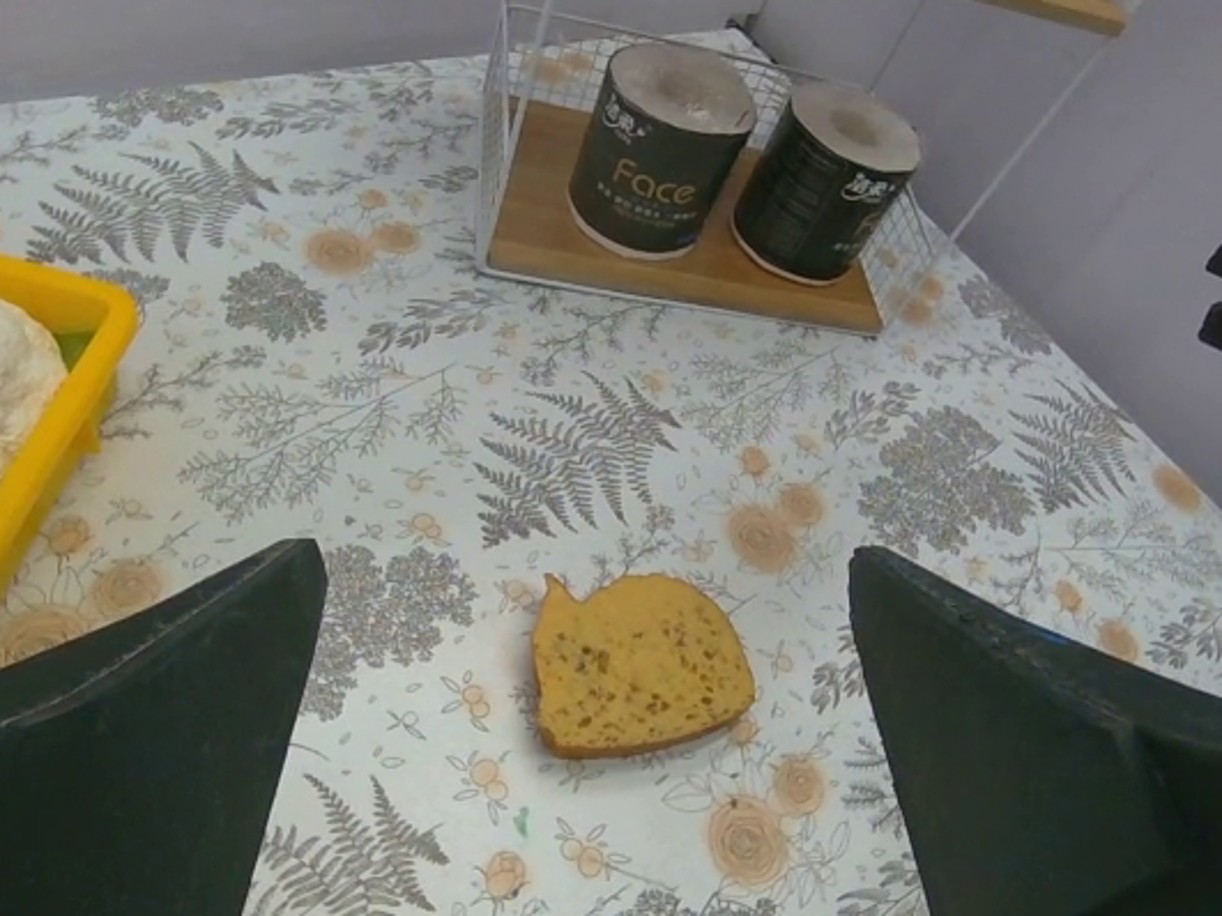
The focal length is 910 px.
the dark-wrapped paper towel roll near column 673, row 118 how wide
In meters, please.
0.092 meters.

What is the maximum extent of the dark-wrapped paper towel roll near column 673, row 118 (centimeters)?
14.0 centimeters.

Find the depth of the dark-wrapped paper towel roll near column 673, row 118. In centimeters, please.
54.3 centimeters.

